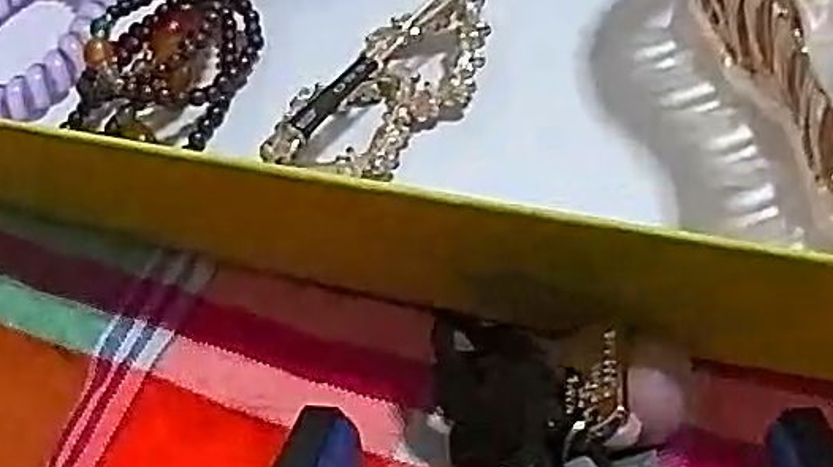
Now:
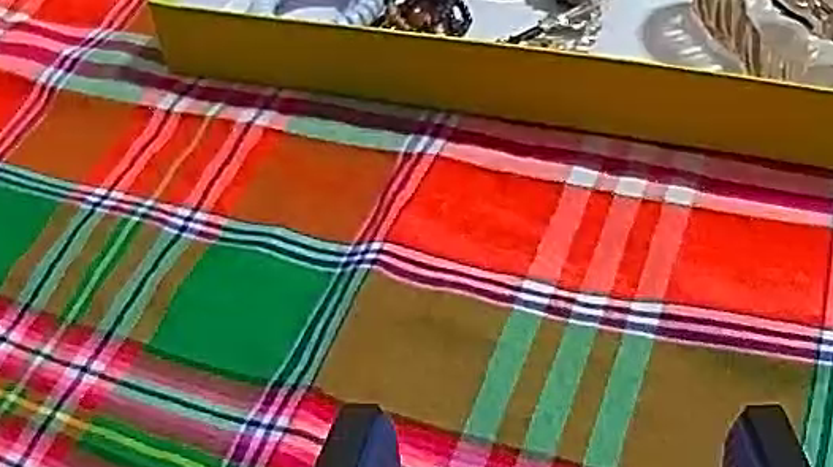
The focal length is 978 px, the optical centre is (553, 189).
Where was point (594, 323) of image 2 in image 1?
out of view
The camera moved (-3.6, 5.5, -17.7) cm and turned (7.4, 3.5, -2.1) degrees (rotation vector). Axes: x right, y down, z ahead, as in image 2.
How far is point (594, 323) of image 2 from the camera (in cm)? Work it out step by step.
Match in image 1: out of view, so can't triangulate
Depth by eye ≈ 26.1 cm
